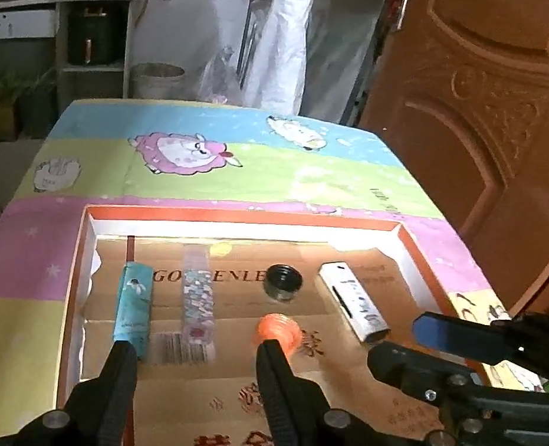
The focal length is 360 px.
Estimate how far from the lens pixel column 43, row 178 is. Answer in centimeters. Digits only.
31.7

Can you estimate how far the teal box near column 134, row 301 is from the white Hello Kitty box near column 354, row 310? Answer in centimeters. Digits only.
16.2

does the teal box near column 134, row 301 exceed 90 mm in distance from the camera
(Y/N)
Y

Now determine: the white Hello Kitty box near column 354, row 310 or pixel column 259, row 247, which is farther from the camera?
pixel column 259, row 247

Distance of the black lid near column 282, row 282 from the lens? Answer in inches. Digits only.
10.8

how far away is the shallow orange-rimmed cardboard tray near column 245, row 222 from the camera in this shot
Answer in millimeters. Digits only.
306

